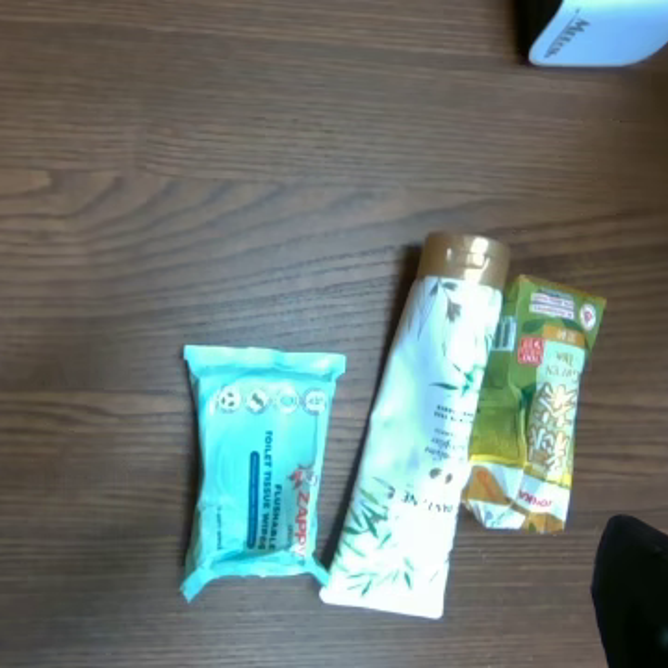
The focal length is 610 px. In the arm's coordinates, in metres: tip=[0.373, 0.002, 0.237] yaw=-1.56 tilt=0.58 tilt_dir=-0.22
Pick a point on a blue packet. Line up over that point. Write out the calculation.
Blue packet: at (262, 390)
Going straight down, the gripper lands at: (200, 444)
Offset right in the picture ≈ 0.032 m
Offset up in the picture ≈ 0.029 m
Picture right, in the arm's axes = (cos(yaw), sin(yaw)) = (cos(-1.56), sin(-1.56)) = (0.011, -1.000)
Picture up, in the arm's axes = (-sin(yaw), cos(yaw)) = (1.000, 0.011)
Move = offset right × picture right + offset up × picture up = 0.032 × (0.011, -1.000) + 0.029 × (1.000, 0.011) = (0.029, -0.032) m
New position = tip + move = (0.373, 0.002) + (0.029, -0.032) = (0.402, -0.030) m
Length of the move = √(0.029² + (-0.032)²) = 0.043 m
Lined up to begin with (within 0.02 m)? 0.043 ≥ 0.02, so no
